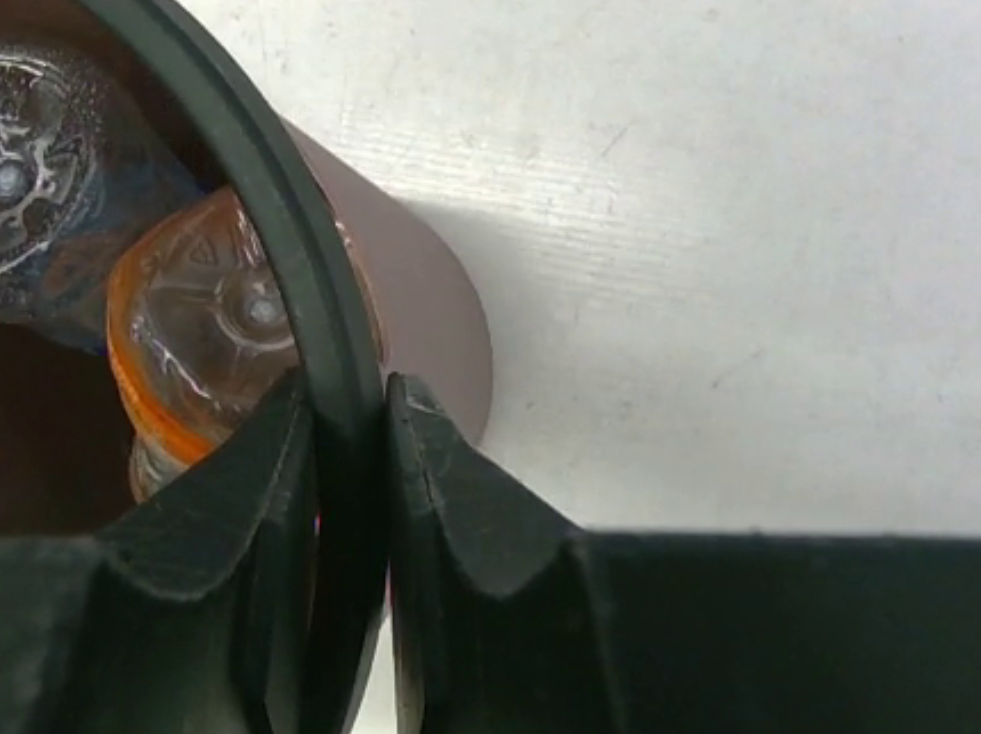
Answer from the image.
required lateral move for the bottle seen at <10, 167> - left
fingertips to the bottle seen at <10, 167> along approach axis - 6.4 cm
